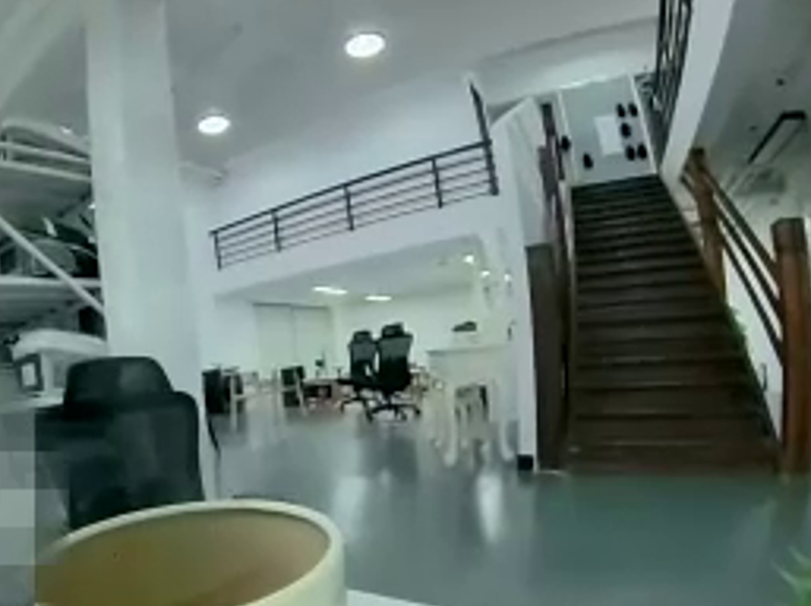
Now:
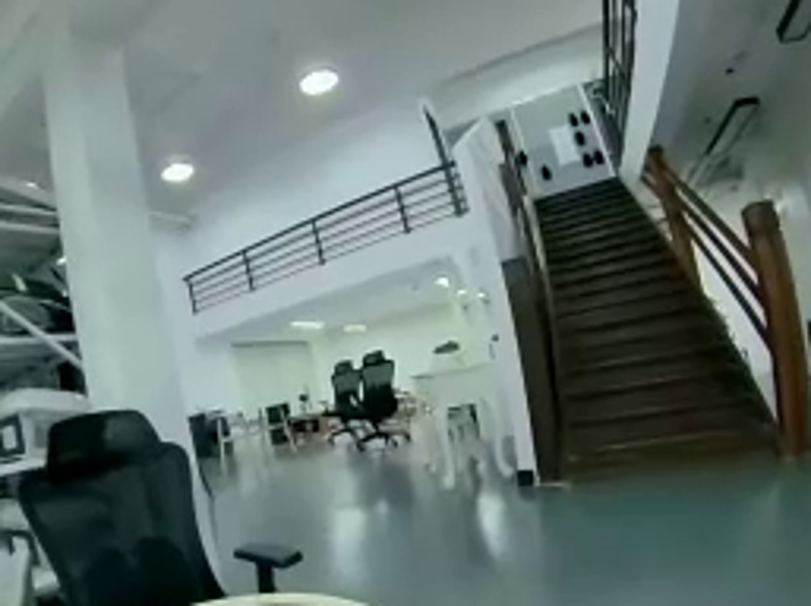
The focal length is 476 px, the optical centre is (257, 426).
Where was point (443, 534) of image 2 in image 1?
[440, 509]
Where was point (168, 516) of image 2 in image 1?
[174, 463]
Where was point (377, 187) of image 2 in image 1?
[413, 158]
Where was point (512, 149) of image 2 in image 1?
[555, 134]
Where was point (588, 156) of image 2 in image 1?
[631, 149]
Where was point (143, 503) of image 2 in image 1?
[151, 449]
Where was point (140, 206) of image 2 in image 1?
[172, 160]
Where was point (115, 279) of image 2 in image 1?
[142, 232]
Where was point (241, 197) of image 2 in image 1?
[276, 155]
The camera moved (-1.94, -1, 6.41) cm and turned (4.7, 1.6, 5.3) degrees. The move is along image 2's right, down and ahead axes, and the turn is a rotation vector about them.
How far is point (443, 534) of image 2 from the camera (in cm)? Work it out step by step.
Same point in image 1: (440, 509)
Lens distortion: too large to triangulate
Depth ≈ 218.1 cm
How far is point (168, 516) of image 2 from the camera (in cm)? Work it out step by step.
Same point in image 1: (174, 463)
Lens distortion: small
Corrected for the turn = (174, 463) rotated by (-4.7, -1.6, -5.3) degrees = (165, 511)
Shift in y = 511 - 516 = -5 px, too small to triangulate
Depth ≈ 137.2 cm
